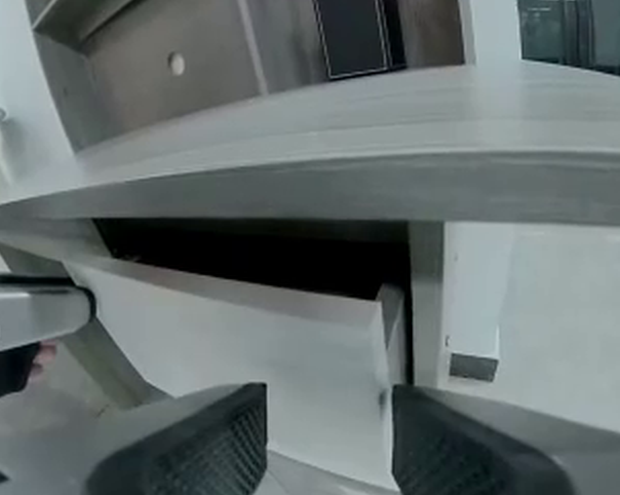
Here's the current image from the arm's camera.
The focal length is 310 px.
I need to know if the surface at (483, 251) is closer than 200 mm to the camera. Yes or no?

no

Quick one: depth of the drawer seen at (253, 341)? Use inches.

around 4.4 in

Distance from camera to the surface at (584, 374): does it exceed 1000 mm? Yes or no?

no

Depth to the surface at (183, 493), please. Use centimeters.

around 6.5 cm

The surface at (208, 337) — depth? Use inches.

around 4.9 in

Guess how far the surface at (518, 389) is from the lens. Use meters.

around 0.641 m

